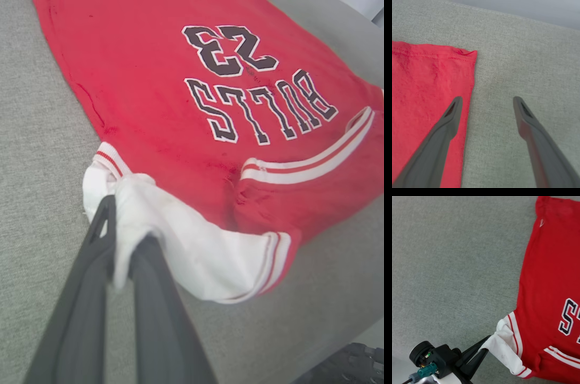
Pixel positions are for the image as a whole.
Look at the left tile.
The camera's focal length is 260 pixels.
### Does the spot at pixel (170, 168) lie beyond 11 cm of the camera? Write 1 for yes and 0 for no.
1

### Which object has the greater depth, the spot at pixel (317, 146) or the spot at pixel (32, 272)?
spot at pixel (317, 146)

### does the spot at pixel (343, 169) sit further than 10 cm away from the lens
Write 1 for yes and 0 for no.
1

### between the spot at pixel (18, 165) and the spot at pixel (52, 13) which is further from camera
spot at pixel (52, 13)

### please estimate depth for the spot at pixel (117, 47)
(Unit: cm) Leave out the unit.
23.0

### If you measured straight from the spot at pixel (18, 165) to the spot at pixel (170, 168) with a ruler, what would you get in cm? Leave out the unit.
10.3

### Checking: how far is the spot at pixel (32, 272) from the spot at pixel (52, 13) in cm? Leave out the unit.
24.1

